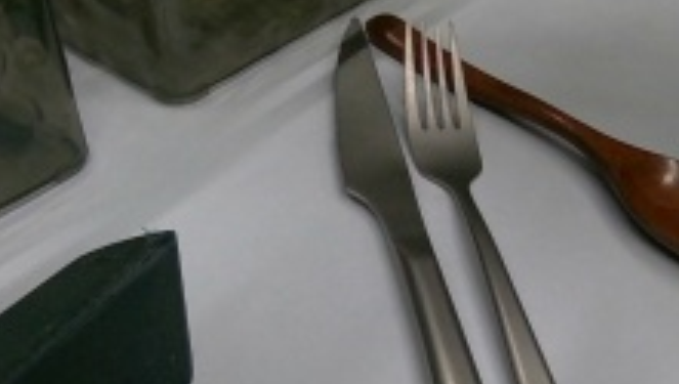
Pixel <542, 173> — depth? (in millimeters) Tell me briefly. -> 220 mm.
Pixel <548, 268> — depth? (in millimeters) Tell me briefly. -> 190 mm.
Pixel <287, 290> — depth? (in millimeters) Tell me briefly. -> 183 mm.
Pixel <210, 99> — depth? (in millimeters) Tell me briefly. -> 242 mm.
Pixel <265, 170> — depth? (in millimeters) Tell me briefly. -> 217 mm.
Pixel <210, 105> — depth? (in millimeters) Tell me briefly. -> 240 mm.
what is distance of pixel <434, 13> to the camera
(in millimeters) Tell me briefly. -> Approximately 293 mm.
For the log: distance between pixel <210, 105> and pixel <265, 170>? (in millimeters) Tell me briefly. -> Best guess: 38 mm.
